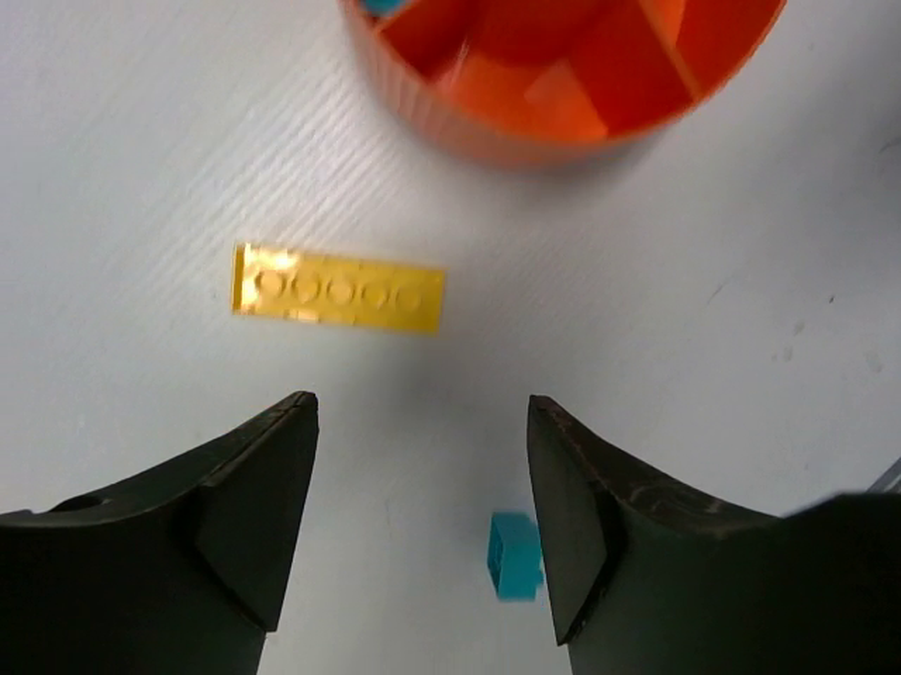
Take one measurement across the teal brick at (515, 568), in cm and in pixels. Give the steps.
Physical size ≈ 4.3 cm
Endpoints: (515, 512), (515, 601)
Apparent size = 601 - 512 = 89 px
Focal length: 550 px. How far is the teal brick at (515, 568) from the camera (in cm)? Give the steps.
Depth = focal length · physical size / apparent size = 550 · 4.3 / 89 = 26.6 cm
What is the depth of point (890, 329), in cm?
29.9
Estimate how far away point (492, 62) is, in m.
0.231
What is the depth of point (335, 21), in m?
0.242
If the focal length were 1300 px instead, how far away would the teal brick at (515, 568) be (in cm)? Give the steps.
Depth = focal length · physical size / apparent size = 1300 · 4.3 / 89 = 62.8 cm
